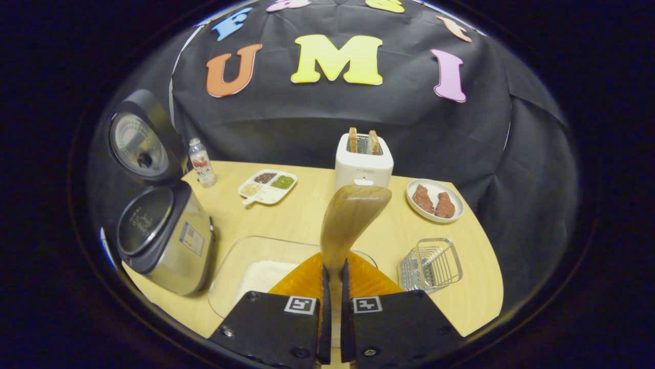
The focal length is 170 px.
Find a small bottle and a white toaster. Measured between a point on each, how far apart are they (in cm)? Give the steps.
Small bottle: pixel (201, 162), depth: about 41.7 cm
White toaster: pixel (363, 164), depth: about 32.1 cm
Offset in the image plane: about 48.8 cm
Depth offset = 41.7 - 32.1 = 9.6 cm
Total distance = sqrt(offset in the image plane^2 + depth offset^2) = sqrt(48.8^2 + 9.6^2) = 49.7 cm
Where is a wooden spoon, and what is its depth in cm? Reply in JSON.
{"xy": [353, 215], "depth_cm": 8.6}
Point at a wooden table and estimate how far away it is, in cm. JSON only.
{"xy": [307, 215], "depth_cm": 41.4}
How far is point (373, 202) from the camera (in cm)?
8.3
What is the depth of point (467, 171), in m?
0.632
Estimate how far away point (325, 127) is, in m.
0.623
